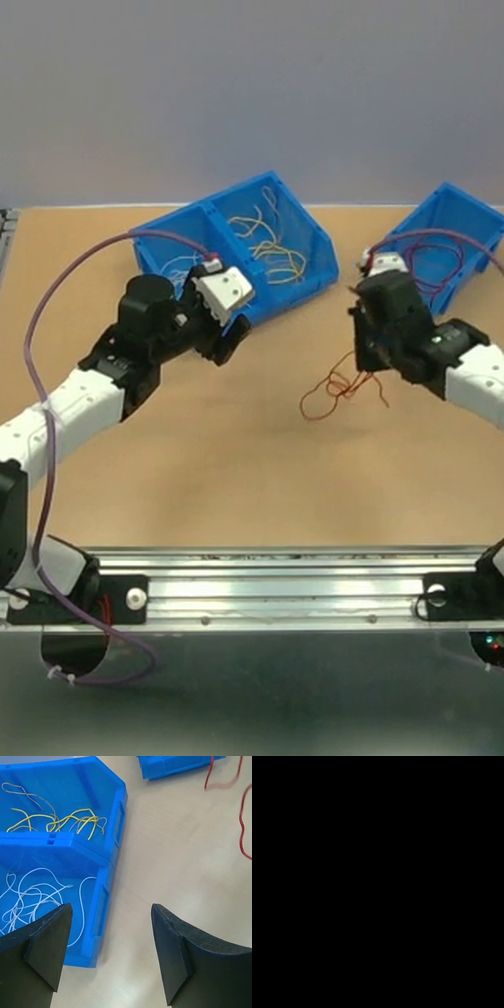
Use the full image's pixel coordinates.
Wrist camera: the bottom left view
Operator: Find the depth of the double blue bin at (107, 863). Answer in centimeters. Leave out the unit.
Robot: 30.6
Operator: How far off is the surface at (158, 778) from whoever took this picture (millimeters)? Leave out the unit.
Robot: 419
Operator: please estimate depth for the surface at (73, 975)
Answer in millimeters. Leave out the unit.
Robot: 308
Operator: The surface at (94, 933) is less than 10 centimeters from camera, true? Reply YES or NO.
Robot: NO
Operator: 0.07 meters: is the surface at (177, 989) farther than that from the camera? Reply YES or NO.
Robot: YES
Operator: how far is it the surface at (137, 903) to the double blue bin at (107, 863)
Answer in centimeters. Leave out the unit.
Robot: 8.1
